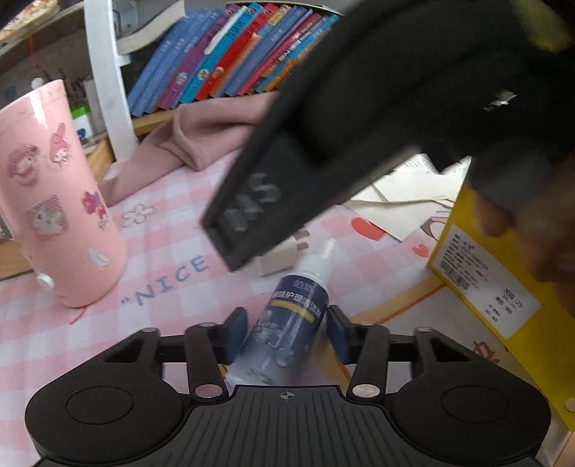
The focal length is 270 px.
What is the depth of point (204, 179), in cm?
29.4
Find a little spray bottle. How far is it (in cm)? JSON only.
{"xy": [288, 323], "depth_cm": 13.0}
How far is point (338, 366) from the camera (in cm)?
14.5
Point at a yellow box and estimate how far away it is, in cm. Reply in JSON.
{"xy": [503, 287], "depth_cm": 13.7}
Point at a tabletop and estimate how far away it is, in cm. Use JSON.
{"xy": [169, 234], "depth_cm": 22.8}
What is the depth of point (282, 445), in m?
0.044
